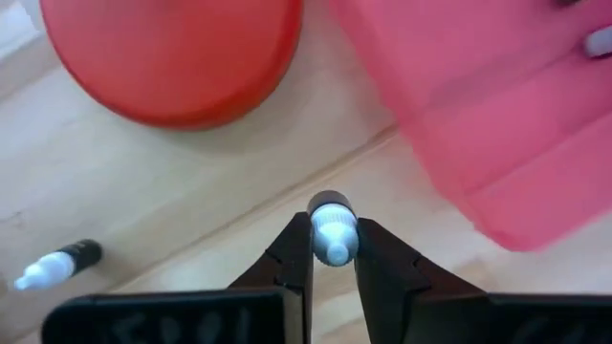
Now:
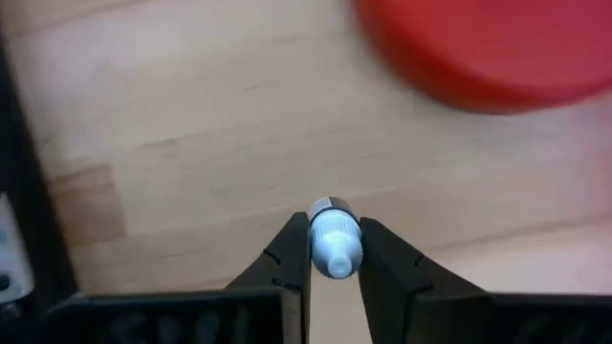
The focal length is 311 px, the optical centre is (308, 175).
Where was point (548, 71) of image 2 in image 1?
[207, 98]
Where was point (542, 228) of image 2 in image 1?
[283, 194]
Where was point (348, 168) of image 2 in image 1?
[142, 195]
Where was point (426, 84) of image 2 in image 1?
[158, 125]
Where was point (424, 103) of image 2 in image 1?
[172, 136]
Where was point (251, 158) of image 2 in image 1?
[79, 208]
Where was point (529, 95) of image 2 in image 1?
[207, 115]
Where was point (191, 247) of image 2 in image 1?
[62, 284]
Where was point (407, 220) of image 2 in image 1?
[193, 217]
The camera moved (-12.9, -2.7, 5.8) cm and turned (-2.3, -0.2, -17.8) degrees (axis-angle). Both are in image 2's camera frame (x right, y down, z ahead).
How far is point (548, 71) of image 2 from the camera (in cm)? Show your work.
In image 1: (207, 98)
Lens distortion: small
Corrected for the turn = (207, 98) rotated by (2.3, 0.2, 17.8) degrees = (238, 57)
Disparity in x = 238 - 548 = -310 px
Pixels from centre = 238 - 308 = -70 px
Depth = (focal length · move right - pixels from centre · move ahead) / disparity = (311 · (-12.9) - (-70) · 5.8) / (-310) = (-4011.9 - (-406)) / (-310) = -3605.9 / (-310) = 11.6 cm
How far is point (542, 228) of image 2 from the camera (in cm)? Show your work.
In image 1: (283, 194)
Lens distortion: small
Corrected for the turn = (283, 194) rotated by (2.3, 0.2, 17.8) degrees = (281, 173)
Disparity in x = 281 - 542 = -261 px
Pixels from centre = 281 - 308 = -27 px
Depth = (focal length · move right - pixels from centre · move ahead) / disparity = (311 · (-12.9) - (-27) · 5.8) / (-261) = (-4011.9 - (-156.6)) / (-261) = -3855.3 / (-261) = 14.8 cm
